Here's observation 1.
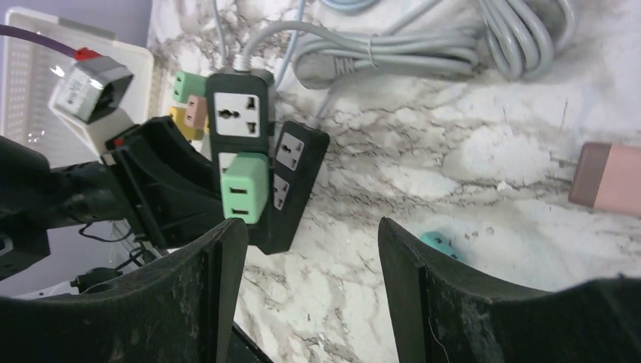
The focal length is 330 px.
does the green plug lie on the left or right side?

left

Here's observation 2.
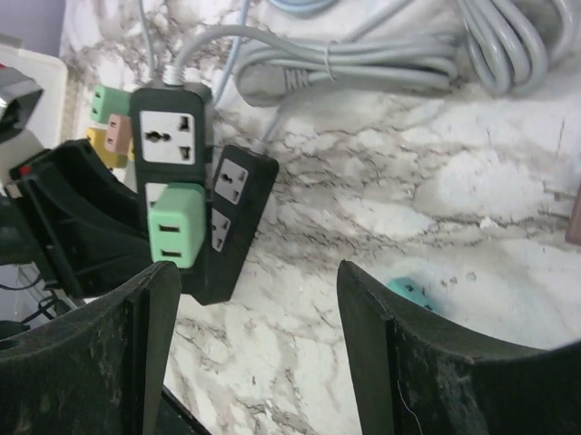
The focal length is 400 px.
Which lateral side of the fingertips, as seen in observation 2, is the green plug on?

left

